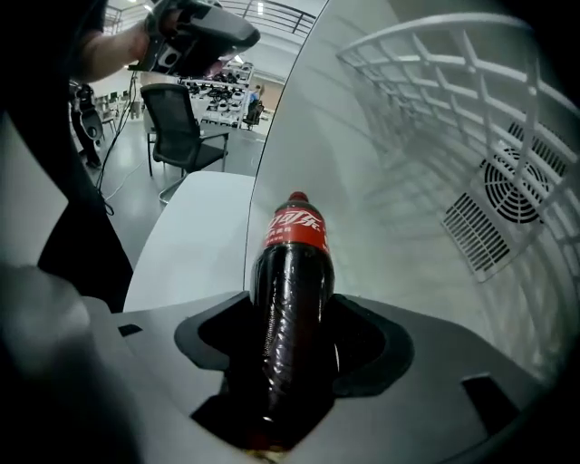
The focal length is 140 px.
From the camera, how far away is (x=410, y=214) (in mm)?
178

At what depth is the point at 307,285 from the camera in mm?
75

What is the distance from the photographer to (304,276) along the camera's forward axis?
0.249 feet

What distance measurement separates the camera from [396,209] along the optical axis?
0.644 ft

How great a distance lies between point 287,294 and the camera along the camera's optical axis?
0.075 meters

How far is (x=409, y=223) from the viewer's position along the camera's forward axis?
0.180m

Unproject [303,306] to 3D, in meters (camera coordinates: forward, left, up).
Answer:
(0.073, -0.008, -0.047)

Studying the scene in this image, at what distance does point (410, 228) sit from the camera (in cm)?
17.8

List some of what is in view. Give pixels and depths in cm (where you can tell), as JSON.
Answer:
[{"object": "bottle", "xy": [292, 272], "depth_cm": 7.6}, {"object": "white wire shelf", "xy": [454, 86]}]

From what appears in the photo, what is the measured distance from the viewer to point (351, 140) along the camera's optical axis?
18.2 centimetres
